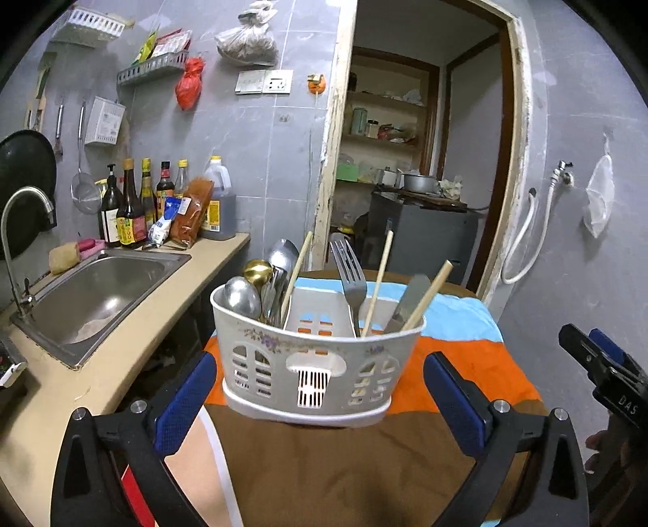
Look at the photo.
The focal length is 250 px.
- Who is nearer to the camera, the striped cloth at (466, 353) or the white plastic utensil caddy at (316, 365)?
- the white plastic utensil caddy
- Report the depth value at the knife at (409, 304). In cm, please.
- Roughly 22.6 centimeters from the viewpoint.
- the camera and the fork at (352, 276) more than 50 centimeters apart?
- No.
